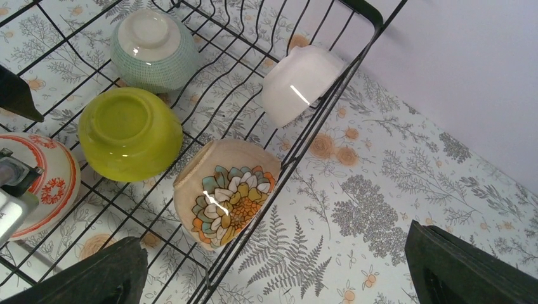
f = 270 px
The red-patterned bowl located at x=40, y=151 sits, compared with the yellow-green bowl located at x=129, y=126, to the left in the photo.
From the camera's view, relative to the red-patterned bowl located at x=40, y=151, the tan flowered bowl located at x=224, y=183 is on the right.
For the tan flowered bowl located at x=224, y=183 versus the white bowl located at x=303, y=75 in the camera frame, the vertical direction is down.
the on-screen vertical direction for getting the yellow-green bowl located at x=129, y=126 to the tan flowered bowl located at x=224, y=183 is down
The displacement taking the red-patterned bowl located at x=40, y=151 to the white bowl located at x=303, y=75, expressed in the camera's left/right, up/down and forward/back, is 10.2 in to the right, 3.2 in up and 1.0 in forward.
